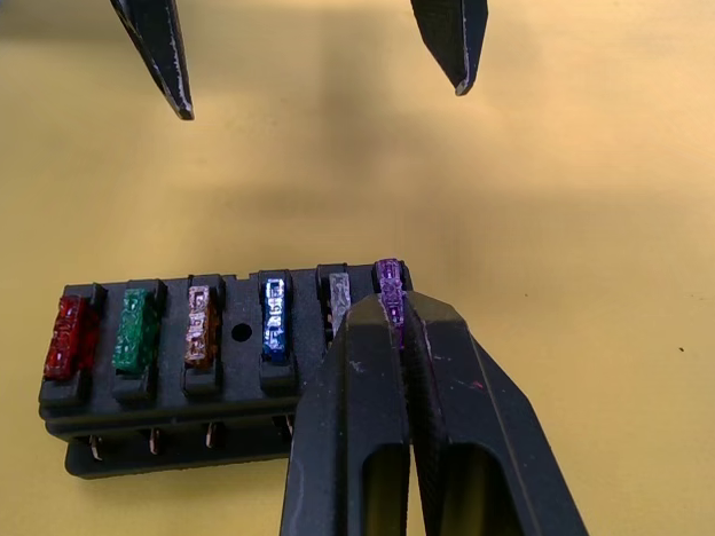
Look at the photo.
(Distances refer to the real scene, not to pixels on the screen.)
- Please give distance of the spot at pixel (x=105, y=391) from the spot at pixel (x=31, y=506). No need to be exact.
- 5 centimeters
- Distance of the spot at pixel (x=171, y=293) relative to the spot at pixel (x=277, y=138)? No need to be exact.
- 10 centimeters
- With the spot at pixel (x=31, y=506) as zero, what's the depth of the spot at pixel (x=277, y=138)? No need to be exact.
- 7 centimeters
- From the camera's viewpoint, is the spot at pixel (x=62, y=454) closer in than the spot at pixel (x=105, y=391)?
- No
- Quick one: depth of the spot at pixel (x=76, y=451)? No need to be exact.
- 11 centimeters
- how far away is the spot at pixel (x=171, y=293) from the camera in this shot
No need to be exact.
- 12 centimeters
